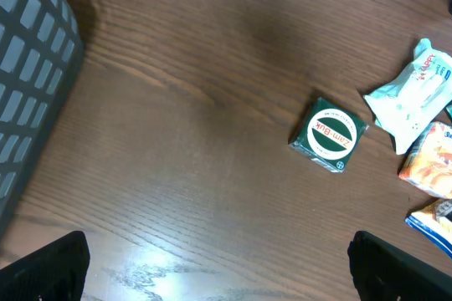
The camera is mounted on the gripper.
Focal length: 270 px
(1) Tell me whether the jaws would still fall short of the dark green Zam-Buk box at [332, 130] once pushed 16 cm along their axis. (yes/no)
Solution: Yes
(2) How far do I need to slide sideways to line up with the snack packet at [407, 103]? In centimetres, please.
Solution: 21.0 to the right
(3) sideways move needed to align with the dark green Zam-Buk box? In centimetres, please.
Solution: 12.9 to the right
